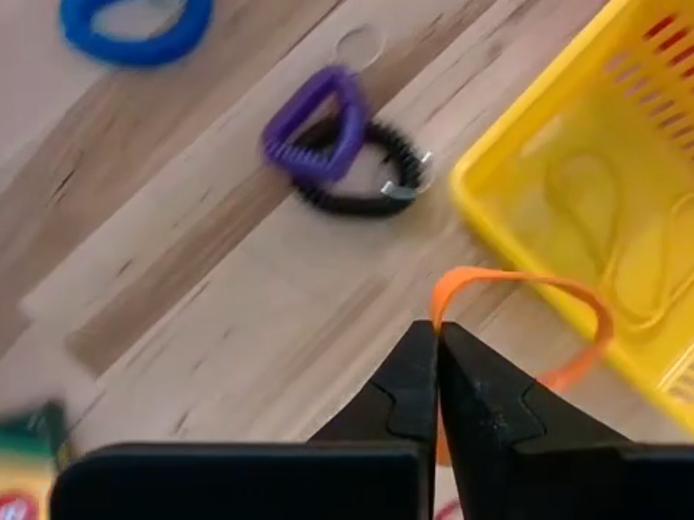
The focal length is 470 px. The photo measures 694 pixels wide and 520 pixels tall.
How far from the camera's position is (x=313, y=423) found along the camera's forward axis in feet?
0.660

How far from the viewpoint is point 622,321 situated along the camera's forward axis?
200mm

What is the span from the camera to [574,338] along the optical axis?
0.662 feet

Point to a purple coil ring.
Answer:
(317, 129)

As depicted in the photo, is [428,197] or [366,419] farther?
[428,197]

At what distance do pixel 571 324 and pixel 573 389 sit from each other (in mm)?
30

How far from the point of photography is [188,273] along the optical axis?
0.201 m

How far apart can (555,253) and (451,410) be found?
14.3 centimetres

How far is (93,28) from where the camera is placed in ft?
0.645

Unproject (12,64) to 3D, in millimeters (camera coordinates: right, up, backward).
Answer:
(-134, 79, -200)

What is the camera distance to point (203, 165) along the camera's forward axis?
201 millimetres

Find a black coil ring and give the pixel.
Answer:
(375, 171)

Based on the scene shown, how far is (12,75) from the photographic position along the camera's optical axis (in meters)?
0.200

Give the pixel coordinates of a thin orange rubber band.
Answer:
(558, 312)

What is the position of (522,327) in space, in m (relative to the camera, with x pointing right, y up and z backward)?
(0.079, -0.030, -0.202)

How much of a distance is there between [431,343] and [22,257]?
185mm

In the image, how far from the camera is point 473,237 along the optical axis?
202 millimetres

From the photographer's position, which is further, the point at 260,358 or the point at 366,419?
the point at 260,358

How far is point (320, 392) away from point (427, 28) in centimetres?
16.5
